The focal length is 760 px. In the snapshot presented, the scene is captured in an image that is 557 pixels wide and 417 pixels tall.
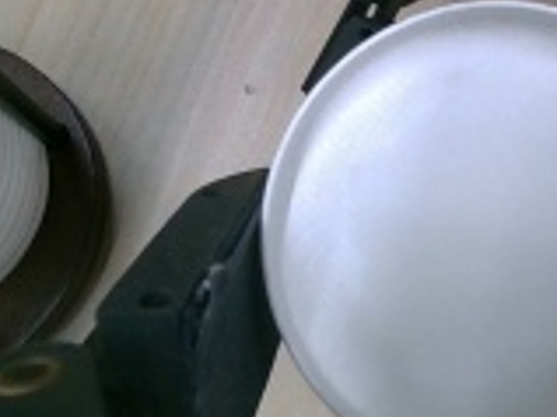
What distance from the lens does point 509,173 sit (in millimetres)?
84

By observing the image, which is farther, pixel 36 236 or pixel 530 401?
pixel 36 236

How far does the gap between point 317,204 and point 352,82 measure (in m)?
0.01

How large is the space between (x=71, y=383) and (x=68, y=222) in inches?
6.68

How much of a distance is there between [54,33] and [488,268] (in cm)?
20.7

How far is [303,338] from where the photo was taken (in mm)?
90

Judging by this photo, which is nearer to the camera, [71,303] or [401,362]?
[401,362]

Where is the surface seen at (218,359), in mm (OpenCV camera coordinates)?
(-6, 15, 82)

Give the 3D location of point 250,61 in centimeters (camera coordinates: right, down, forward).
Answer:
(-0.8, -4.8, 25.1)

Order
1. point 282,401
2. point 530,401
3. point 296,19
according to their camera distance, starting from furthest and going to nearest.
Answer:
point 296,19
point 282,401
point 530,401

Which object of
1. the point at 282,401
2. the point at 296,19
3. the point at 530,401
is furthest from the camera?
the point at 296,19

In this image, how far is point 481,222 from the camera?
85 millimetres

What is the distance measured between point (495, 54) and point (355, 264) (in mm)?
29

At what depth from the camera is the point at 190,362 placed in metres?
0.07

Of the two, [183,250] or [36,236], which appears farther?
[36,236]

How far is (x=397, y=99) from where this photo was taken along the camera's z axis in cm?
8.8

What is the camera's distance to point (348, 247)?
89 mm

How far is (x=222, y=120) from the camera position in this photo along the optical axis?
9.76 inches

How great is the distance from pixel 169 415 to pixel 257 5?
0.20 metres

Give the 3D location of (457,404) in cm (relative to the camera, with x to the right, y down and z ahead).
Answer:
(2.0, 2.2, 8.5)

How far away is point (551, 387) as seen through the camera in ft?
0.27

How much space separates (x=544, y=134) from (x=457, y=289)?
20 millimetres

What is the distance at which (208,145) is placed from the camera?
0.809ft
